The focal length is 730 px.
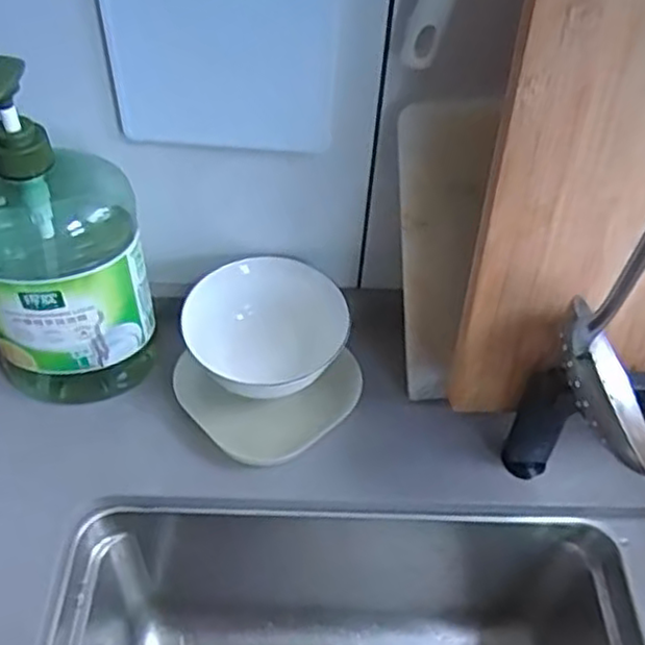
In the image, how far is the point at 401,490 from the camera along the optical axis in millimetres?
551

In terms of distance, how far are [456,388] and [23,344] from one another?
1.011ft

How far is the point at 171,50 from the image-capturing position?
0.49m

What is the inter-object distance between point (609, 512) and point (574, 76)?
33.0 cm

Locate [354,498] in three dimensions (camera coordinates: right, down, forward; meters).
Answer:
(0.024, 0.129, 0.547)

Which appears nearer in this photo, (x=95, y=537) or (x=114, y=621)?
(x=95, y=537)

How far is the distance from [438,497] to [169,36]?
14.98 inches

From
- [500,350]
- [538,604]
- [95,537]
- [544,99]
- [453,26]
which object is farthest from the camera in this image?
[538,604]

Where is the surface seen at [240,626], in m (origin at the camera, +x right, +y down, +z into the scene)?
(-0.073, 0.271, 0.671)

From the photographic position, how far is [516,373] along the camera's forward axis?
0.50 meters

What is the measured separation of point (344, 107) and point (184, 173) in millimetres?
137

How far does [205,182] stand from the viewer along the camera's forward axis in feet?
1.92

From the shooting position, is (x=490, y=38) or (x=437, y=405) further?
(x=437, y=405)

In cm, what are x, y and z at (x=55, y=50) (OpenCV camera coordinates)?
(-17.5, -17.9, 46.9)

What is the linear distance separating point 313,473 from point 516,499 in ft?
0.50

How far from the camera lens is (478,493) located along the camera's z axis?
552 millimetres

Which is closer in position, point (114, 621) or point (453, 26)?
point (453, 26)

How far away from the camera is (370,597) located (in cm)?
66.1

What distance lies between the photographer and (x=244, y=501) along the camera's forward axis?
542 mm

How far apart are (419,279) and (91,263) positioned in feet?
0.76

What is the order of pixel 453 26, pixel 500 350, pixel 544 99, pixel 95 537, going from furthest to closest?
pixel 95 537 → pixel 500 350 → pixel 453 26 → pixel 544 99

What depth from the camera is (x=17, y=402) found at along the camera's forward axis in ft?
1.91

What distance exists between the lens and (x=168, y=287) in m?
0.62
